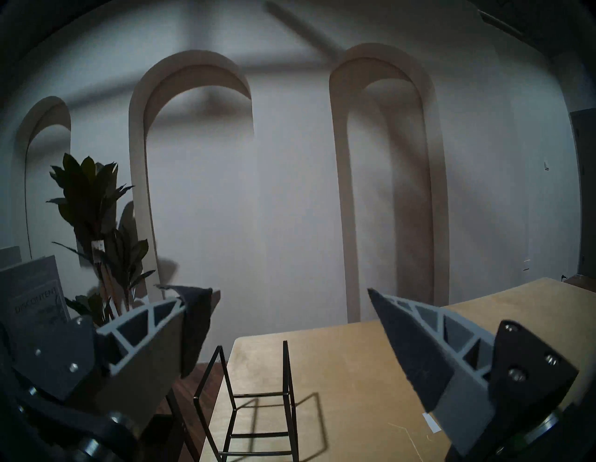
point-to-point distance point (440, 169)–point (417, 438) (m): 1.69
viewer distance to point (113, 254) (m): 1.23
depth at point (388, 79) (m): 1.57
